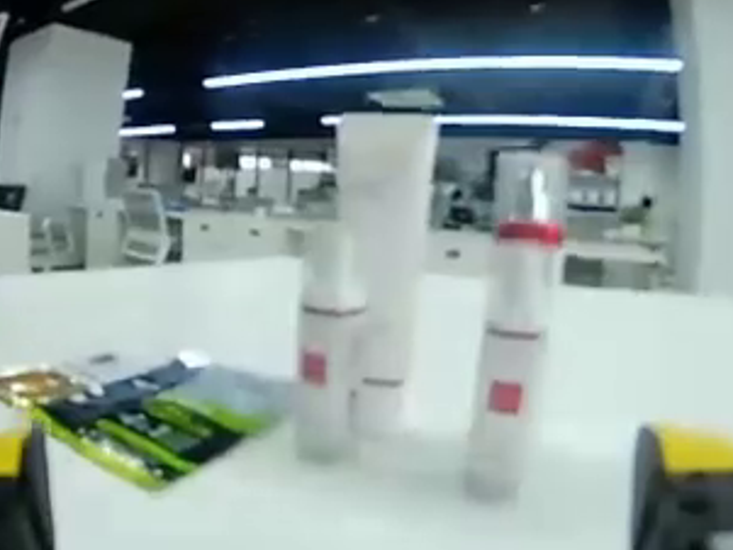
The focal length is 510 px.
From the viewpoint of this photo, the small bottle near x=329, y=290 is 23.8 cm away.
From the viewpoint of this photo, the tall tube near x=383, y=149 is 28.1 cm away.
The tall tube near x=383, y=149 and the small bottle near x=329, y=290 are 8.8 cm apart.
